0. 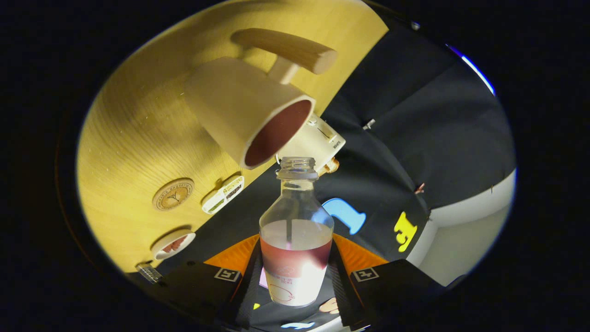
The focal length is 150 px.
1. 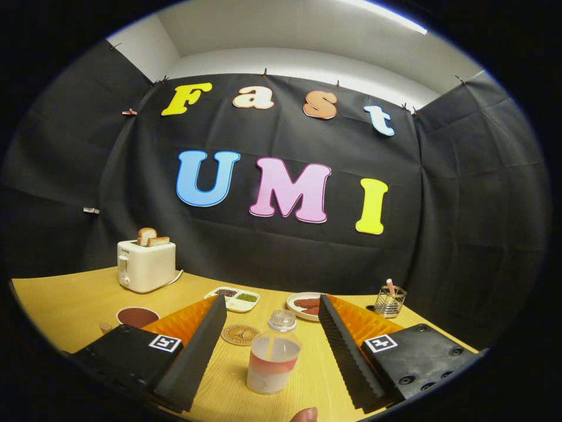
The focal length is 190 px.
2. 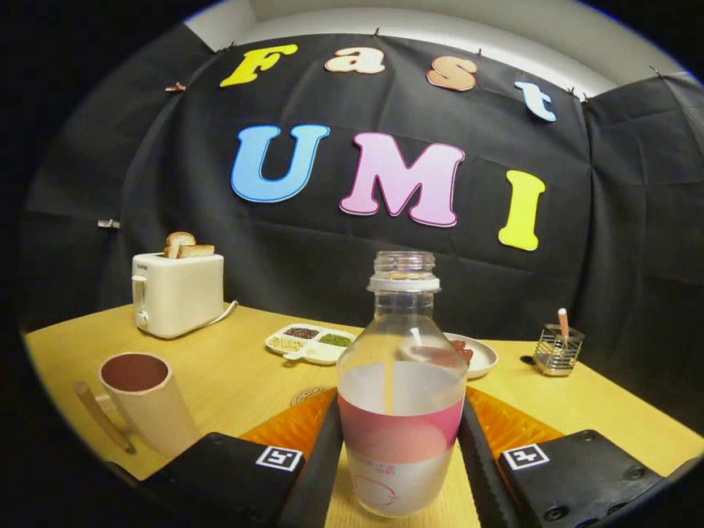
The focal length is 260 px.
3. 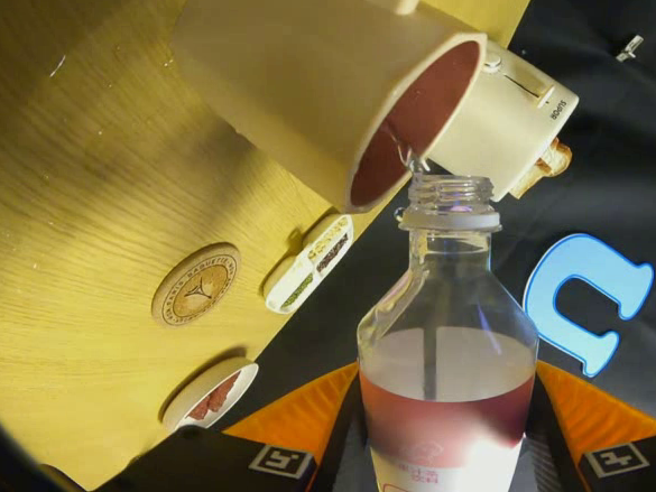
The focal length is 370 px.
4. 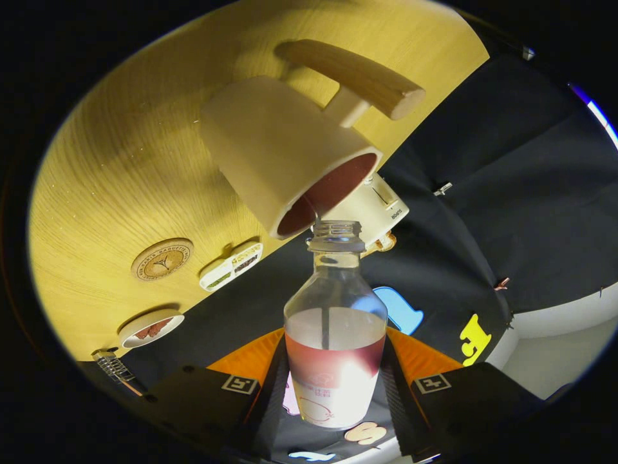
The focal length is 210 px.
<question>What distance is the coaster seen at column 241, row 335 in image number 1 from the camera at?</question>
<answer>30.2 centimeters</answer>
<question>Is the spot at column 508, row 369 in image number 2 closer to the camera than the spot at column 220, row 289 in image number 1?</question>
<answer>yes</answer>
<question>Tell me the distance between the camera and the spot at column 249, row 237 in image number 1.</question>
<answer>78.7 centimeters</answer>
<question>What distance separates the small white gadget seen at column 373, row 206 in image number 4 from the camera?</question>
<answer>40.0 centimeters</answer>
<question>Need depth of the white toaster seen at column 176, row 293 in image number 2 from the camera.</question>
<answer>40.4 centimeters</answer>
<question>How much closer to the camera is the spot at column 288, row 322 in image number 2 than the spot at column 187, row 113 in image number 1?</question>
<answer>34.7 centimeters</answer>
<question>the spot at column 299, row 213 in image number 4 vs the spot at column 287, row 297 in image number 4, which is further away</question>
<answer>the spot at column 287, row 297 in image number 4</answer>
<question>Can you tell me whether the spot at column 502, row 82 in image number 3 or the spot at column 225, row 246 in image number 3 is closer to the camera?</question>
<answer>the spot at column 225, row 246 in image number 3</answer>
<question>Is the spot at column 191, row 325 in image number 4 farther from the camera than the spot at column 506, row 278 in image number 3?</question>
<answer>no</answer>
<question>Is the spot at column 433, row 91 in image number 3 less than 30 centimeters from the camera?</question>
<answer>yes</answer>
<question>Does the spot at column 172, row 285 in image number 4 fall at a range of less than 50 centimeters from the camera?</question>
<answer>yes</answer>
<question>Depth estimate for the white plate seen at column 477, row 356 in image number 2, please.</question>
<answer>43.9 centimeters</answer>
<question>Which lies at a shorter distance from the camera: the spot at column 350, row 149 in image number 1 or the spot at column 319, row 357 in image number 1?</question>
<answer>the spot at column 319, row 357 in image number 1</answer>
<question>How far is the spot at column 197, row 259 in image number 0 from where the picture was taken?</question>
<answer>46.0 centimeters</answer>
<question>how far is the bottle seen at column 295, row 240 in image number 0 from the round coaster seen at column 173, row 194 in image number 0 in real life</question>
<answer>21.9 centimeters</answer>
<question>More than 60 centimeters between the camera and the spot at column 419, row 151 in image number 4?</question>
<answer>yes</answer>
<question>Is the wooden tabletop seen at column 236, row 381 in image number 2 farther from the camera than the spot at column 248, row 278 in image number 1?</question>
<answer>no</answer>
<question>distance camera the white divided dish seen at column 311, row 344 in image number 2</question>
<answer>39.9 centimeters</answer>
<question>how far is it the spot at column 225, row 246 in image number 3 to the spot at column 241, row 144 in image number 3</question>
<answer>8.9 centimeters</answer>
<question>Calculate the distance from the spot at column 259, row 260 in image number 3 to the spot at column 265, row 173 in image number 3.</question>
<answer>10.7 centimeters</answer>
